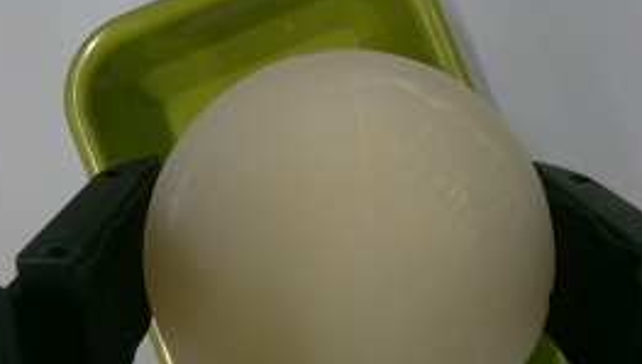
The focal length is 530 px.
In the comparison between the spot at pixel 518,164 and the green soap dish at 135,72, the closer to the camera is the spot at pixel 518,164.
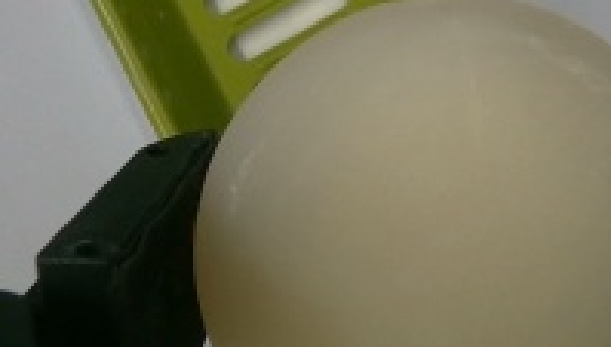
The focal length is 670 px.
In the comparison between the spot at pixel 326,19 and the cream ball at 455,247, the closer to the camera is the cream ball at 455,247.
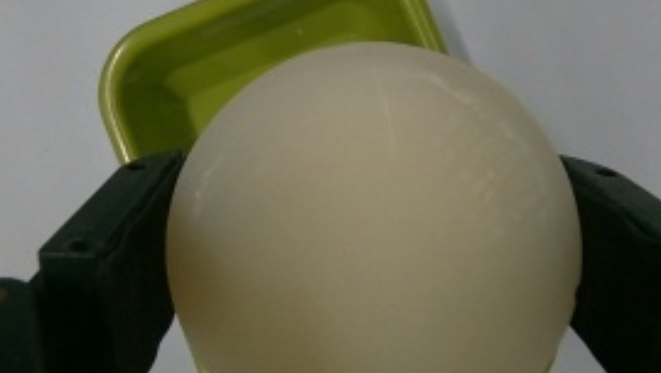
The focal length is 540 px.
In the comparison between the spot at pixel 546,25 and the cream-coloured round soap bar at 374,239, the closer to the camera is the cream-coloured round soap bar at 374,239.
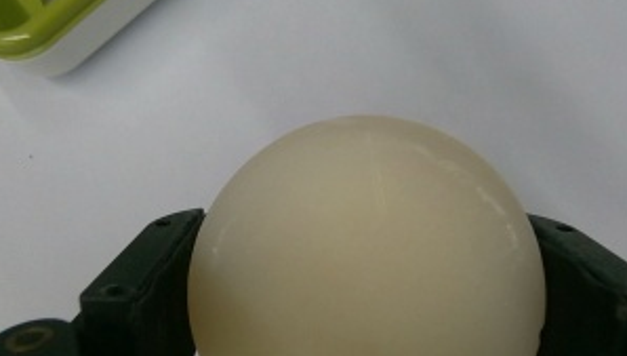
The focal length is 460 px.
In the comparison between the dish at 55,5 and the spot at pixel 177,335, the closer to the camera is the spot at pixel 177,335.
